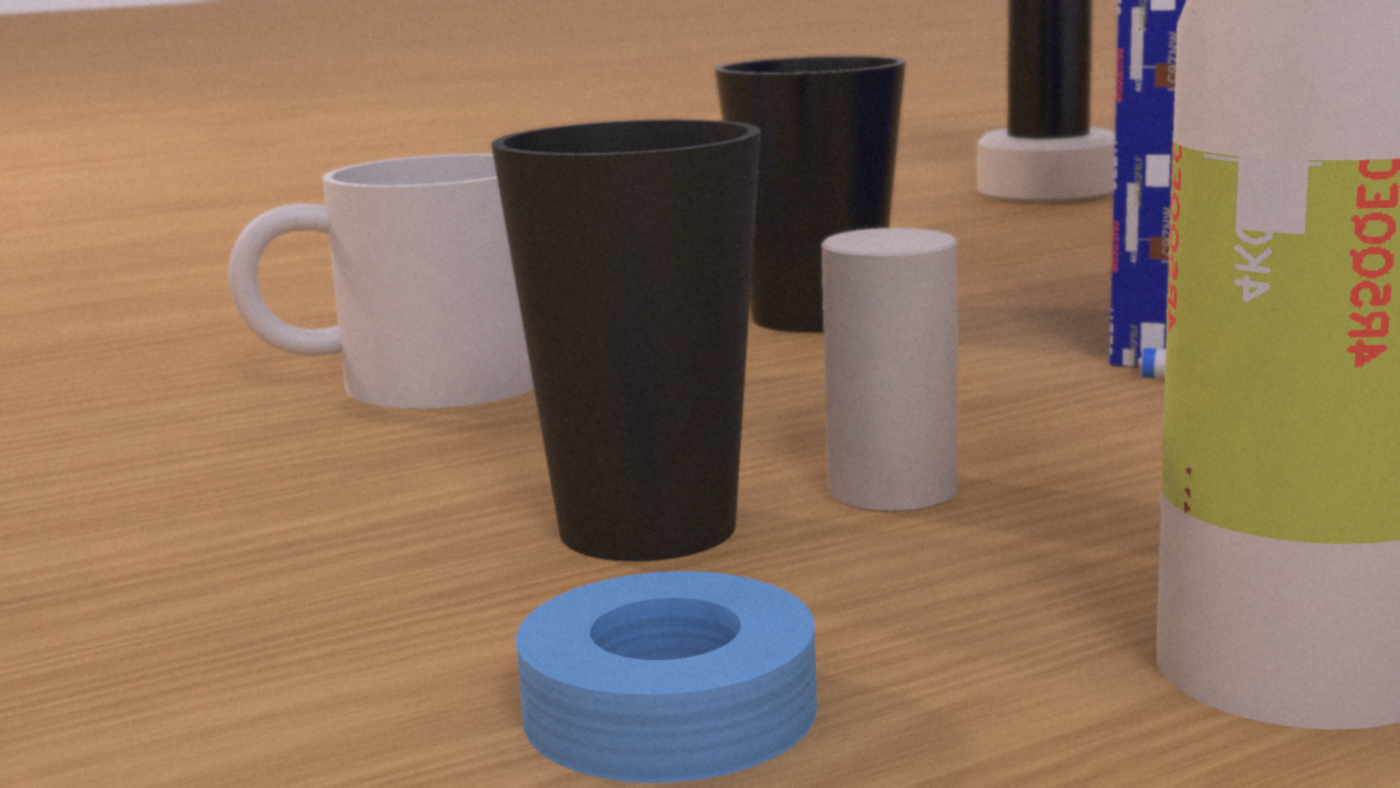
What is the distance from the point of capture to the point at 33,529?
48.7 cm

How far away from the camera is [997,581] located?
418mm

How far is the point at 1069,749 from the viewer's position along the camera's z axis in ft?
1.096

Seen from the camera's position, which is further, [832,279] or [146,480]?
[146,480]

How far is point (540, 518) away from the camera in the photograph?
47.8 centimetres

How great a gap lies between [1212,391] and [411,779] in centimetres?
17.7

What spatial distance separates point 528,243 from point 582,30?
2.294 metres

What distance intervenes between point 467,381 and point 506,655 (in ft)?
0.711

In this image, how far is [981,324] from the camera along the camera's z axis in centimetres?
67.6

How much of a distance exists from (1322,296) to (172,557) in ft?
1.007

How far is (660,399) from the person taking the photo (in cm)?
42.6

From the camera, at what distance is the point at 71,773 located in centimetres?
34.3

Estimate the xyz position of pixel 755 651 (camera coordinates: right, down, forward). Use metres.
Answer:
(0.011, 0.052, 0.340)

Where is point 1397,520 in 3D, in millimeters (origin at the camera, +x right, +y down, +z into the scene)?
(136, 25, 325)

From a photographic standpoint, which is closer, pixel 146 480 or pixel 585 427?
pixel 585 427

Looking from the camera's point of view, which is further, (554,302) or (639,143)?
(639,143)

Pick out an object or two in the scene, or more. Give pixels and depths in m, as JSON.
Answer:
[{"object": "cylinder", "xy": [890, 368], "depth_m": 0.458}]

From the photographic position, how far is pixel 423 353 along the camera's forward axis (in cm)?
58.7
